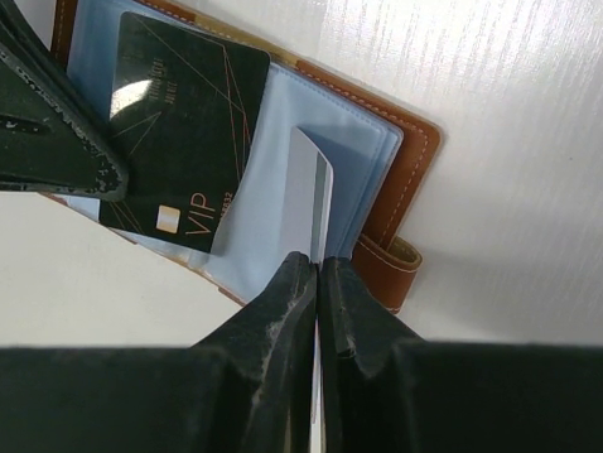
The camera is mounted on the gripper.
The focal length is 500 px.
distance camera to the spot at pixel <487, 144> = 154 mm
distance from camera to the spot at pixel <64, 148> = 183 mm
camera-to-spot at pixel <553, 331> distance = 160 mm
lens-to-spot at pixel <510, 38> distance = 142 mm
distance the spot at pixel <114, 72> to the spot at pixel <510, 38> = 141 mm
